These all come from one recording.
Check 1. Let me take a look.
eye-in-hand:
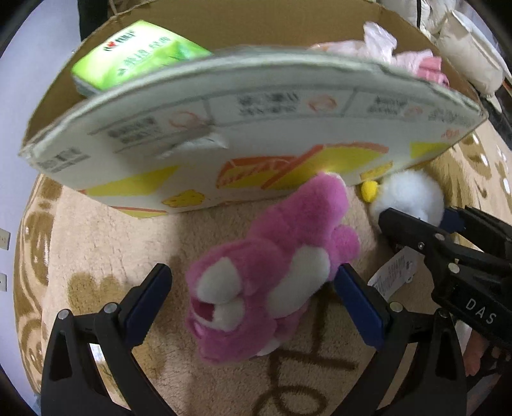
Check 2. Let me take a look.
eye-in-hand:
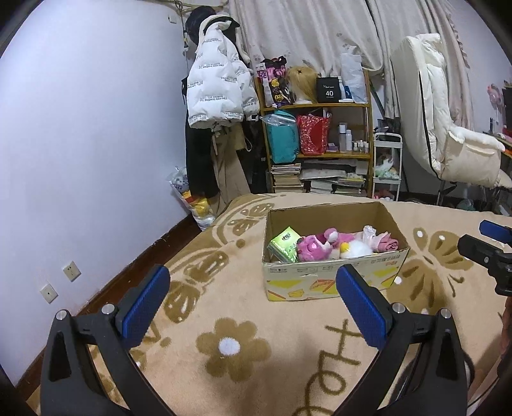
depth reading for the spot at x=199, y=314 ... 12.6 inches.
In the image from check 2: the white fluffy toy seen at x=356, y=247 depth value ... 11.1 inches.
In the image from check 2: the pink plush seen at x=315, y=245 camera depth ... 10.8 inches.
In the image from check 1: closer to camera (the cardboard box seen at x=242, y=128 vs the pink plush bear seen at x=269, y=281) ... The cardboard box.
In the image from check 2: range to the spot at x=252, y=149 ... 53.8 inches.
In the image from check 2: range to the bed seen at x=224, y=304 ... 13.4 inches.
